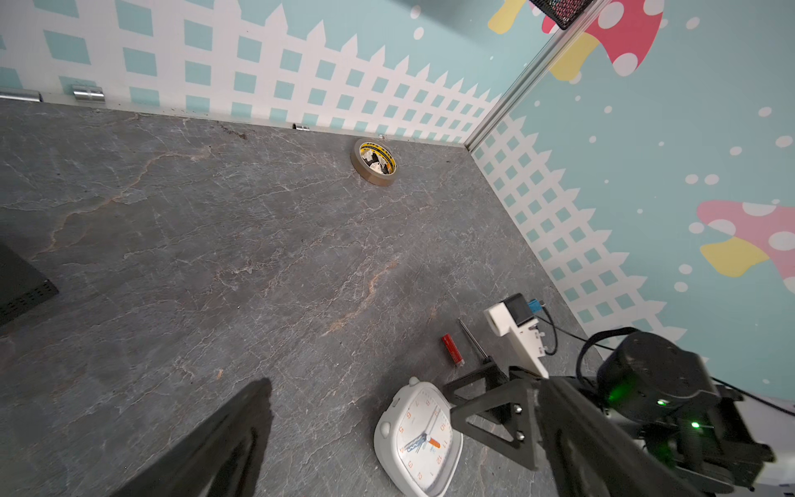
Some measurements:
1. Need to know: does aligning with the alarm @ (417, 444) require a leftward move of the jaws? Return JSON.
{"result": false}
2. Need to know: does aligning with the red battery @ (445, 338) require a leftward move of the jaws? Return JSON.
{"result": false}
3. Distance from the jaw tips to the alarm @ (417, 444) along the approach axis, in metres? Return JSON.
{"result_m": 0.111}
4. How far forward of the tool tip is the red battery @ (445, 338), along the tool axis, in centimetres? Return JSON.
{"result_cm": 25.6}
